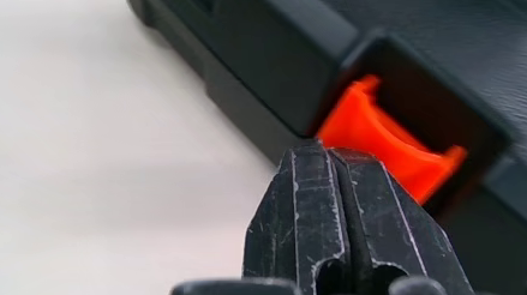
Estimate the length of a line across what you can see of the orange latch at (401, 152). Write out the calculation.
Physical span ≈ 3.0 cm
Endpoints: (337, 100), (441, 185)
Span in the image = sqrt((441 - 337)^2 + (185 - 100)^2) = 134 px
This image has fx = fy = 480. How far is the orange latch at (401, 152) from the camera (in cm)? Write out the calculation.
Depth = focal length * physical span / span in the image = 480 * 3.0 / 134 = 10.7 cm
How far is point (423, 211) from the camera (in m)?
0.071
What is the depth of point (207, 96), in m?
0.169
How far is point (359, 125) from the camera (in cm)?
10.4
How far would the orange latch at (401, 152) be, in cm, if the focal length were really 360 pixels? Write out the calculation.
Depth = focal length * physical span / span in the image = 360 * 3.0 / 134 = 8.1 cm
